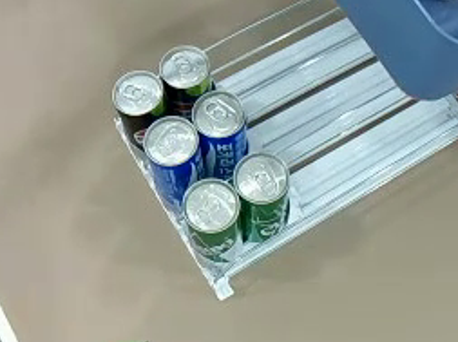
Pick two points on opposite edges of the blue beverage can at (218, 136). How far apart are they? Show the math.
Actual size ≈ 4.3 cm
Opposite edges: (201, 140), (245, 130)
Size in pixels = sqrt((245 - 201)^2 + (140 - 130)^2) = 45 px
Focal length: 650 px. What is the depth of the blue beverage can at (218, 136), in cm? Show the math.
Depth = focal length * actual size / size in pixels = 650 * 4.3 / 45 = 62.1 cm
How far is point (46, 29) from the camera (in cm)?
80.0
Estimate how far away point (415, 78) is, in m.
0.52
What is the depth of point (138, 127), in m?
0.65
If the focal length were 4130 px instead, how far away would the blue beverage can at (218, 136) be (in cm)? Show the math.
Depth = focal length * actual size / size in pixels = 4130 * 4.3 / 45 = 394.6 cm
